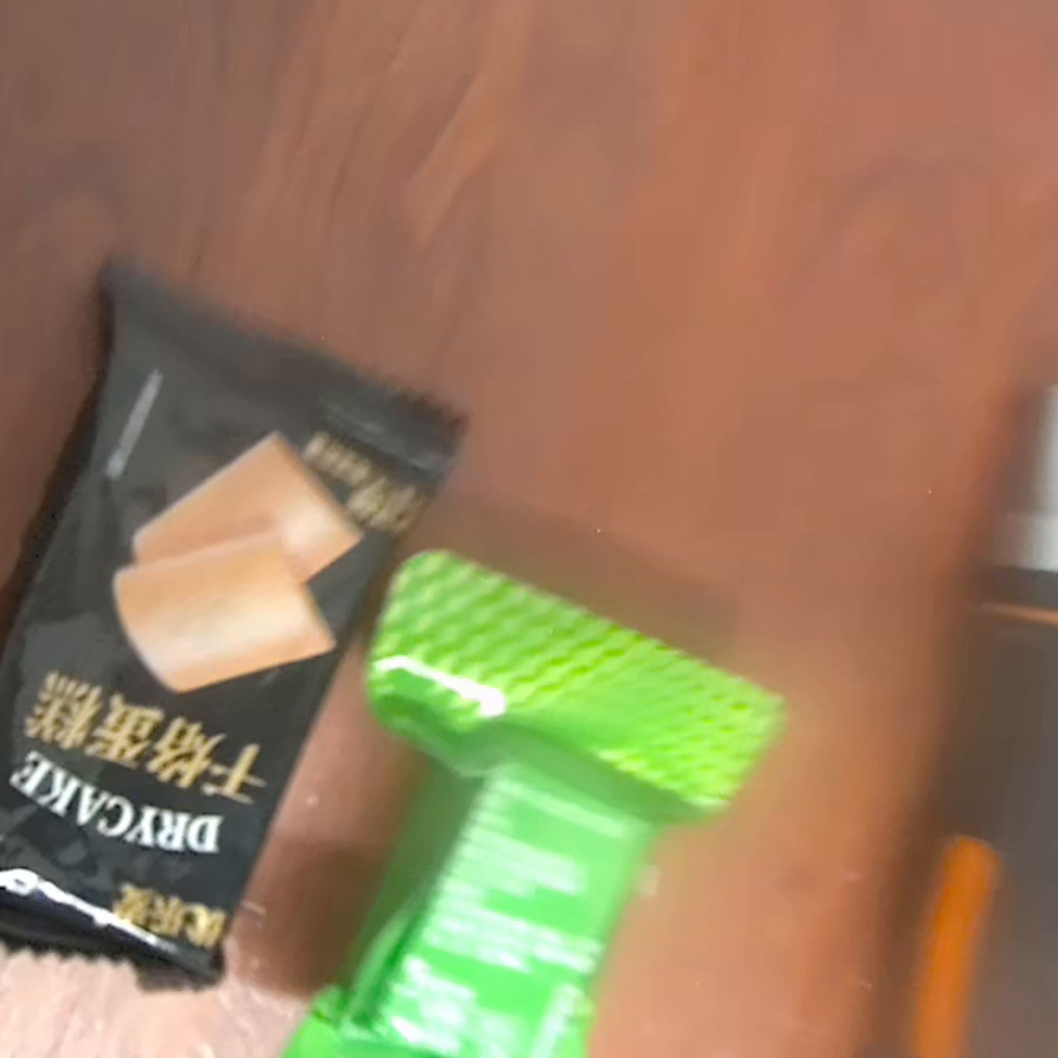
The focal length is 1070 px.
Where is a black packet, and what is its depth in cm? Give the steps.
Position in the image: (190, 611)
Endpoints: (15, 602), (317, 709)
Apparent span = √((317 - 15)² + (709 - 602)²) = 320 px
Physical span ≈ 4.0 cm
Distance = focal length · physical span / apparent span = 1070 · 4.0 / 320 = 13.4 cm
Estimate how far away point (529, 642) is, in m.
0.157
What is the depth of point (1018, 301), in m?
0.216
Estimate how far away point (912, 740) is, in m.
0.213
